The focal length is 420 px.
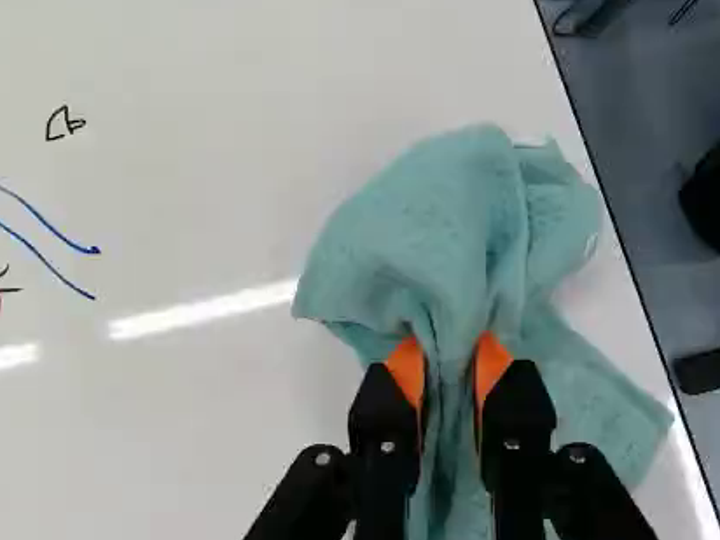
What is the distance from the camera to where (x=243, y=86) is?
304 mm

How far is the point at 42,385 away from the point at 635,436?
1.160ft

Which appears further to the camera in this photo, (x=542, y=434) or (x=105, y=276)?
(x=105, y=276)

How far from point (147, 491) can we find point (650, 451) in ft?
0.956

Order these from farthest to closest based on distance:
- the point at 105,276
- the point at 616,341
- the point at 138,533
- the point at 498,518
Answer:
the point at 105,276 → the point at 138,533 → the point at 616,341 → the point at 498,518

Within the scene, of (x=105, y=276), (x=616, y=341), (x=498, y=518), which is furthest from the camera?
(x=105, y=276)

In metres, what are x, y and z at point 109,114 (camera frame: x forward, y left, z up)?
(0.321, 0.165, 0.105)

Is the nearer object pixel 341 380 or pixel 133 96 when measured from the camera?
pixel 341 380

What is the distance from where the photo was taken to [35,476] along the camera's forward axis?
286 millimetres

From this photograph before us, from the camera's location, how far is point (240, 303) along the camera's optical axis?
0.912ft

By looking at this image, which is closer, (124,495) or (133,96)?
(124,495)

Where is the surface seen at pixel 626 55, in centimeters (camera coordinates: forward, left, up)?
(104.6, -73.5, 60.3)

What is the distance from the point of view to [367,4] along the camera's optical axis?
29.7 centimetres

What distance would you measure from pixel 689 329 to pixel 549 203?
1.029m

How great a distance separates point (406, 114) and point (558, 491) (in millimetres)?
238

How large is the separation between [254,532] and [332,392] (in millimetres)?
147

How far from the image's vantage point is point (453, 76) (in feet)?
0.902

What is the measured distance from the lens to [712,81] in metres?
0.982

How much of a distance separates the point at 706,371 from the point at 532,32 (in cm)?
98.3

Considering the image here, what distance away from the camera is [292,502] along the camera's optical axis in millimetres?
114

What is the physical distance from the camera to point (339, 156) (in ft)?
0.923

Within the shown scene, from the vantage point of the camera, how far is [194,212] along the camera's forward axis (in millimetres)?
295

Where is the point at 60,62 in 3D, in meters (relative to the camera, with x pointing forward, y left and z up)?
(0.337, 0.205, 0.145)
